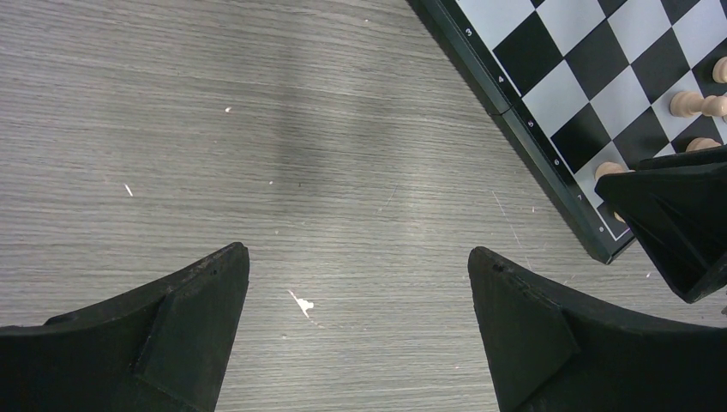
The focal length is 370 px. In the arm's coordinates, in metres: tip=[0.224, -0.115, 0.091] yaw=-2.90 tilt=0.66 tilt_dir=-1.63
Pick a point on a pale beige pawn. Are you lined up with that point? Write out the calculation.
Pale beige pawn: pixel (687, 105)
Where the gripper would land if lowered vertically: (330, 206)
Offset right in the image ~ 0.215 m
Offset up in the image ~ 0.059 m
Image right, in the arm's axes = (cos(yaw), sin(yaw)) = (cos(-2.90), sin(-2.90)) = (-0.971, -0.239)
Image up, in the arm's axes = (-sin(yaw), cos(yaw)) = (0.239, -0.971)
Move = offset right * image right + offset up * image up = 0.215 * (-0.971, -0.239) + 0.059 * (0.239, -0.971) = (-0.195, -0.109) m
Goal = tip + move = (0.224, -0.115) + (-0.195, -0.109) = (0.029, -0.224) m
Distance to move = sqrt((-0.195)**2 + (-0.109)**2) = 0.223 m
Lined up (within 0.02 m)? 0.223 >= 0.02, so no
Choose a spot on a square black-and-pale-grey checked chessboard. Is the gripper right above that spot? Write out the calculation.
Square black-and-pale-grey checked chessboard: pixel (589, 62)
Where the gripper would land if lowered vertically: (330, 206)
Offset right in the image ~ 0.149 m
Offset up in the image ~ 0.084 m
Image right, in the arm's axes = (cos(yaw), sin(yaw)) = (cos(-2.90), sin(-2.90)) = (-0.971, -0.239)
Image up, in the arm's axes = (-sin(yaw), cos(yaw)) = (0.239, -0.971)
Move = offset right * image right + offset up * image up = 0.149 * (-0.971, -0.239) + 0.084 * (0.239, -0.971) = (-0.125, -0.117) m
Goal = tip + move = (0.224, -0.115) + (-0.125, -0.117) = (0.099, -0.232) m
Distance to move = sqrt((-0.125)**2 + (-0.117)**2) = 0.171 m
Lined up (within 0.02 m)? 0.171 >= 0.02, so no
